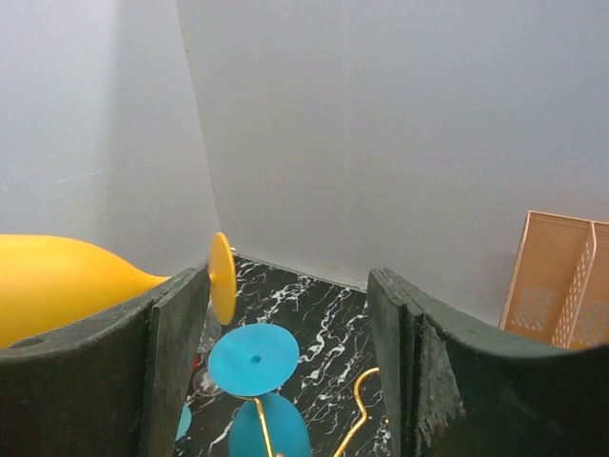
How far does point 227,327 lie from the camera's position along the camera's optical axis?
0.777 m

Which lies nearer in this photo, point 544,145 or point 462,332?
point 462,332

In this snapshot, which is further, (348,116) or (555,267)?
(348,116)

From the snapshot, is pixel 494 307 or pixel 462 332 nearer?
pixel 462 332

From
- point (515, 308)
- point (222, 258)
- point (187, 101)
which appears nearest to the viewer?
point (222, 258)

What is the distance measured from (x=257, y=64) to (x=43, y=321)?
27.33 inches

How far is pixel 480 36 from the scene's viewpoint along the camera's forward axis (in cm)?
56.8

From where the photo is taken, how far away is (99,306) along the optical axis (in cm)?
22.4

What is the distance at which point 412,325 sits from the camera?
91 mm

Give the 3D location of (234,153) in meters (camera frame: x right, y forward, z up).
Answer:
(-0.171, 0.908, 0.190)

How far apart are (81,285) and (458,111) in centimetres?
61.1

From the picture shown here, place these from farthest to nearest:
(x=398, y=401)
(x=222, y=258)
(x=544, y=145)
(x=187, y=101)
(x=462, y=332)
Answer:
(x=187, y=101)
(x=544, y=145)
(x=222, y=258)
(x=398, y=401)
(x=462, y=332)

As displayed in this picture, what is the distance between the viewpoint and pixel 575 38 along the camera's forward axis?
515 millimetres

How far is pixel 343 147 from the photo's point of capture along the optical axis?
760 mm

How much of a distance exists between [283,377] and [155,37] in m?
0.749

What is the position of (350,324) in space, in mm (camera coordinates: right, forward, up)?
(92, 762, -187)

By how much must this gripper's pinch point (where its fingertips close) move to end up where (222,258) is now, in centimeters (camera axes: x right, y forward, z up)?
(-5.5, 13.8, -0.3)

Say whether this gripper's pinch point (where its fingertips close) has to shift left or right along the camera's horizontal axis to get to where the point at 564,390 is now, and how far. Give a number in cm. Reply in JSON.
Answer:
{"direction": "right", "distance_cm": 3.9}

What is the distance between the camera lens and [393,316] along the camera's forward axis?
10.7 centimetres

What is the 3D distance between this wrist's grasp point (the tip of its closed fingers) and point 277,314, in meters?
0.674

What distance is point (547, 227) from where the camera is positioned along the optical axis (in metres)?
0.557

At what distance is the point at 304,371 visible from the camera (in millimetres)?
663

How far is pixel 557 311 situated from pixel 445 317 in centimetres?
65.9

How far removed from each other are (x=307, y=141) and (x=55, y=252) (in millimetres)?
627

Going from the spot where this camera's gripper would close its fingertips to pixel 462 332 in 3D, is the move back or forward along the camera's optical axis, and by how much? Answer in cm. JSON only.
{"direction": "back", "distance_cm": 7.0}

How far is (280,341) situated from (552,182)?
0.537 m

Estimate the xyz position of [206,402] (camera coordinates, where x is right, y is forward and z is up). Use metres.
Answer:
(-0.164, 0.620, -0.284)
